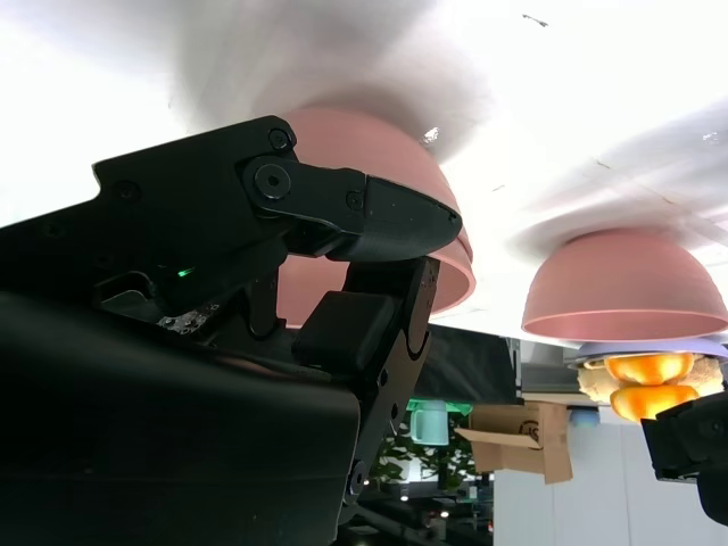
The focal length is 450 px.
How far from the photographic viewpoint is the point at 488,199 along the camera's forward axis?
0.816 ft

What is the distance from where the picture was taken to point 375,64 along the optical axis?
15.1 centimetres

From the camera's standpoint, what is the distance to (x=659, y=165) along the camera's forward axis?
0.200 metres

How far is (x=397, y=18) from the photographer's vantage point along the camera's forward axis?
0.132 metres

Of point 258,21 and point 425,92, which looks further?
point 425,92

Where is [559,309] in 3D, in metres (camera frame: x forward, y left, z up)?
(0.253, -0.108, -0.019)

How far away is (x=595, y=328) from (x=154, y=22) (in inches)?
12.48

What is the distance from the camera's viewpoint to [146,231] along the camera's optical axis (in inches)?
2.80

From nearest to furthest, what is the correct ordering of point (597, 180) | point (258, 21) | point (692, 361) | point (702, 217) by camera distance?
1. point (258, 21)
2. point (597, 180)
3. point (702, 217)
4. point (692, 361)

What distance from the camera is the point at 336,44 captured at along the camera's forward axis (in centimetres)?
14.4

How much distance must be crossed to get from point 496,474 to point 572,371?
784 millimetres

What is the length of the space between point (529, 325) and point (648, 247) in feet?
0.285

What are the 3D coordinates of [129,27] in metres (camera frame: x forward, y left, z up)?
(0.141, 0.076, 0.079)

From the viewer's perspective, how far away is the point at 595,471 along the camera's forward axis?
1813mm

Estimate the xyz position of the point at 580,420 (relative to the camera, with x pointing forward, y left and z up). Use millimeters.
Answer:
(1832, -878, -596)

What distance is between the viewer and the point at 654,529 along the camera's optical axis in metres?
1.629

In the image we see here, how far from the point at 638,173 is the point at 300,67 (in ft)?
0.529

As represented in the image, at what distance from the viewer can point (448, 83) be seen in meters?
0.158

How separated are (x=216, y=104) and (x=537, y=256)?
0.254 metres

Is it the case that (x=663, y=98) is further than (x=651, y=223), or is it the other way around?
(x=651, y=223)

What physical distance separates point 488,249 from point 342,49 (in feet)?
0.716

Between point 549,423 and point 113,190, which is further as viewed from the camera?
point 549,423

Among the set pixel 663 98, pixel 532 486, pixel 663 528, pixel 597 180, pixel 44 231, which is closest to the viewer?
pixel 44 231
